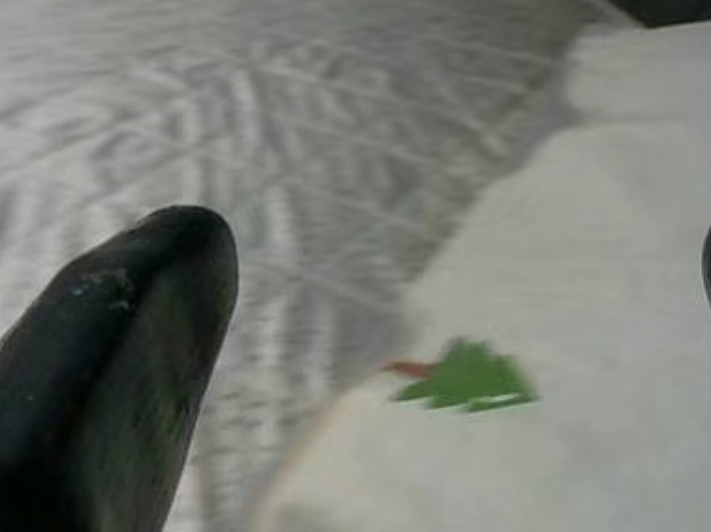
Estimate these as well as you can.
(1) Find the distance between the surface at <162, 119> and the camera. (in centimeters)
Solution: About 72.1 centimeters from the camera.
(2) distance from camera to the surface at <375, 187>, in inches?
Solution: The camera is 24.9 inches from the surface at <375, 187>.
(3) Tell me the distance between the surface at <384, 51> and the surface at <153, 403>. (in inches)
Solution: I get 32.1 inches.
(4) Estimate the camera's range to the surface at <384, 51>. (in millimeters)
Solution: Looks like 852 millimeters.
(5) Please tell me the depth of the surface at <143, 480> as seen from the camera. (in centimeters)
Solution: Around 7.8 centimeters.
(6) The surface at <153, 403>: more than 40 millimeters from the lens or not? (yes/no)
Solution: Yes.
